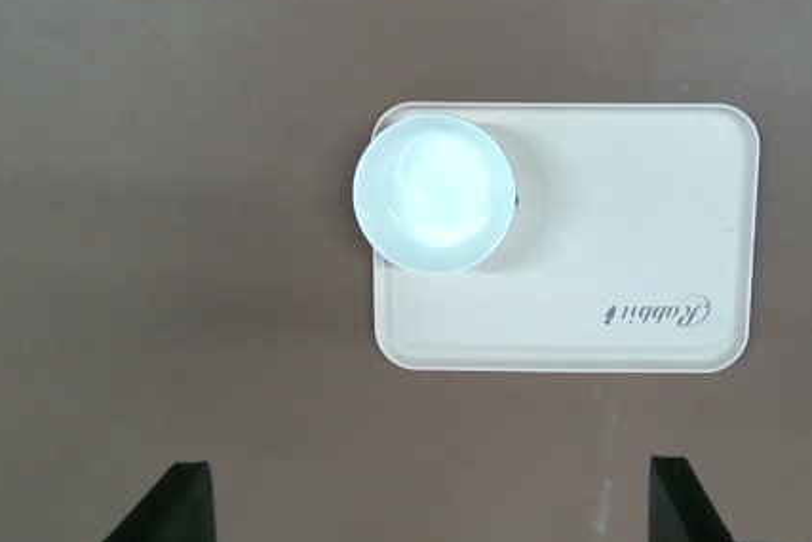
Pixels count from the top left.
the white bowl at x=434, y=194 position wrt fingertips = Left: 2.7 centimeters, up: 2.6 centimeters, forward: 41.8 centimeters.
